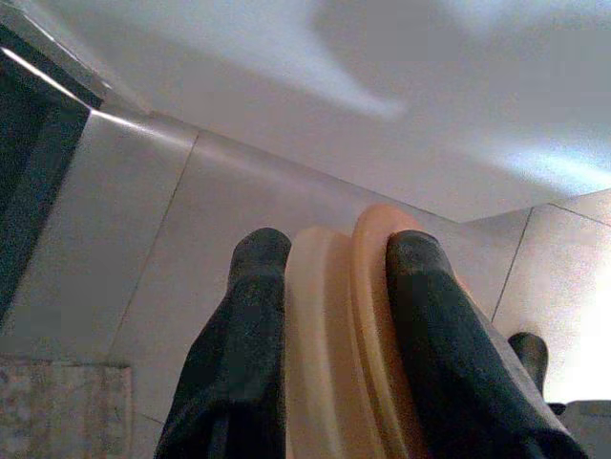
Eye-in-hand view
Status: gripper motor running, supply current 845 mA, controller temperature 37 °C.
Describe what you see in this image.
Two dark gripper fingers hold a pair of pale, peach-coloured objects side by side above a light tiled floor, next to a white surface, with a patterned mat or cloth in the lower left corner.
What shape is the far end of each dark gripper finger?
Rounded
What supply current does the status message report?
845 mA
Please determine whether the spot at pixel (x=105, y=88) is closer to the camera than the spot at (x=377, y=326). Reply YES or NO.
NO
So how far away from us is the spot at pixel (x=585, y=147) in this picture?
about 28.0 cm
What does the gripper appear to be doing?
It appears to be holding or carrying two pale, peach-coloured objects above the floor.
